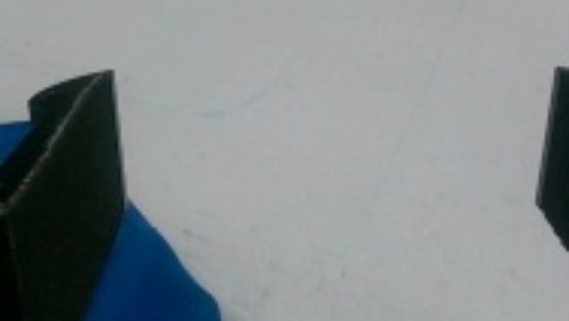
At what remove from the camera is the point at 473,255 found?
24.9cm

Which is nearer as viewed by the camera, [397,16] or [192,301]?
[192,301]

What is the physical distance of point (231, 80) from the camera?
13.16 inches

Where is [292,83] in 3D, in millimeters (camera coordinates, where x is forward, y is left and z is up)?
(329, -4, 39)

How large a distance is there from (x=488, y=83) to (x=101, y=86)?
251 millimetres

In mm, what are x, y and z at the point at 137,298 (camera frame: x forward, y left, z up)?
(236, 52, -49)

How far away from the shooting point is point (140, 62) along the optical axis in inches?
13.85

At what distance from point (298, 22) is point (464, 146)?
12.6 centimetres

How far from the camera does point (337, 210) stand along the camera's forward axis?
0.27 metres

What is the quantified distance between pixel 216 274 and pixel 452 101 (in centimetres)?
13.9

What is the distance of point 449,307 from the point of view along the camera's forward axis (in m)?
0.23

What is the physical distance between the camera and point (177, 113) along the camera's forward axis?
1.049 feet

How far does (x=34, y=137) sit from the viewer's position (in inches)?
3.36

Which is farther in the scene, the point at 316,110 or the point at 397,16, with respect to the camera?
the point at 397,16

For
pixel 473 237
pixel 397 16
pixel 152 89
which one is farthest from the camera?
pixel 397 16

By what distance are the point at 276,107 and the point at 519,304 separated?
14.1 cm

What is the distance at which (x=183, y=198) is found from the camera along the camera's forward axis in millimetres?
280

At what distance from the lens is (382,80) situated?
0.33 meters

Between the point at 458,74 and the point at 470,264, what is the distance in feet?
0.37

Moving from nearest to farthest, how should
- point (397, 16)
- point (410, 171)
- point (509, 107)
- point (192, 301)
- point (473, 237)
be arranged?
point (192, 301) → point (473, 237) → point (410, 171) → point (509, 107) → point (397, 16)

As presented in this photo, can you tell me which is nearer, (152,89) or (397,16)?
(152,89)

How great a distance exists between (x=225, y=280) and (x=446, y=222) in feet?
0.29

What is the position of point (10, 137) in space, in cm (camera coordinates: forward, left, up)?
(31.0, 13.1, 1.1)
